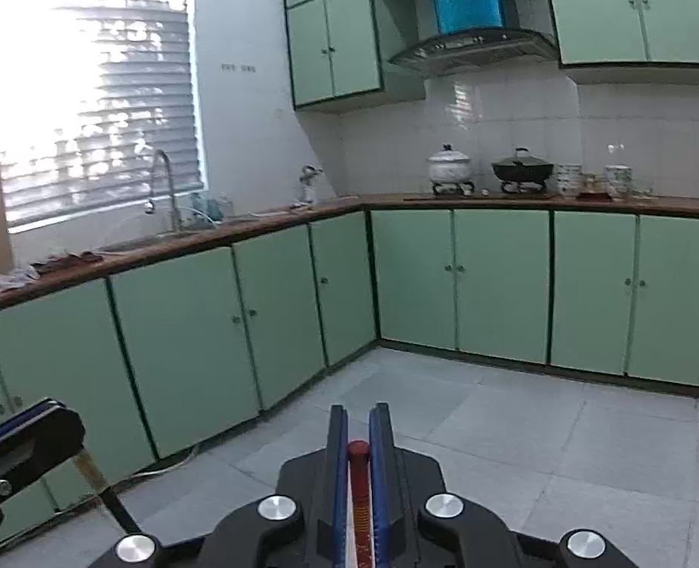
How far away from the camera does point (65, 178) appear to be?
1.617 meters

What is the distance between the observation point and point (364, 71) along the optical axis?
222.9 centimetres

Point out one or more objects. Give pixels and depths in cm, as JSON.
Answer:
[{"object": "tiled floor", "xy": [656, 464], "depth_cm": 117.9}]

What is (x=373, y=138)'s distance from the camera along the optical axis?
9.274ft

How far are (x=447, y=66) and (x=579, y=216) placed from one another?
1.109 metres

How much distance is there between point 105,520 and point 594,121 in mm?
2697

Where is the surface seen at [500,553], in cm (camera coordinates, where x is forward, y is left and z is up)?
(6.0, -2.4, -4.2)

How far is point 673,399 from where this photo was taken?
4.966 feet

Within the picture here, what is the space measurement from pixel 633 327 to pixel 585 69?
110.8 cm

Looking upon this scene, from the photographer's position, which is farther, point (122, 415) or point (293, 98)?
point (293, 98)

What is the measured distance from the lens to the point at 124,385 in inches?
53.49

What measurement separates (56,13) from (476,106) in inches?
85.98

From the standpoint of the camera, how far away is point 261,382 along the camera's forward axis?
1.801 m

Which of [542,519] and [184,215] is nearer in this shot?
[542,519]

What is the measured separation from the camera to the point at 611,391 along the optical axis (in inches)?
66.56

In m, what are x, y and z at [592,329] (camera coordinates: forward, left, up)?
(1.740, -1.027, -0.186)

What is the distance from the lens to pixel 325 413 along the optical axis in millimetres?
1854

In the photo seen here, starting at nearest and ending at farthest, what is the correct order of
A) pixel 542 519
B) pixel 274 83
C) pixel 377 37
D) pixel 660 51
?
pixel 542 519
pixel 660 51
pixel 377 37
pixel 274 83
